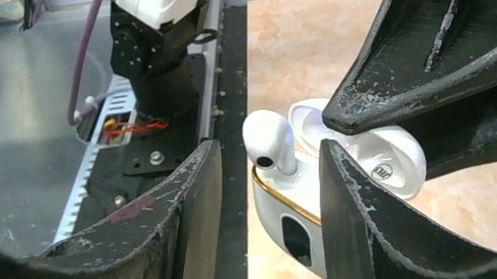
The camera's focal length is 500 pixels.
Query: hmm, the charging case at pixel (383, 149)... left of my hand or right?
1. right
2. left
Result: 1
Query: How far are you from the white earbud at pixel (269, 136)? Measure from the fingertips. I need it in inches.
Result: 0.2 inches
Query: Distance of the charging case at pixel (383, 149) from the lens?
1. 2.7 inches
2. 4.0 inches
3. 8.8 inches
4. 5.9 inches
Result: 4
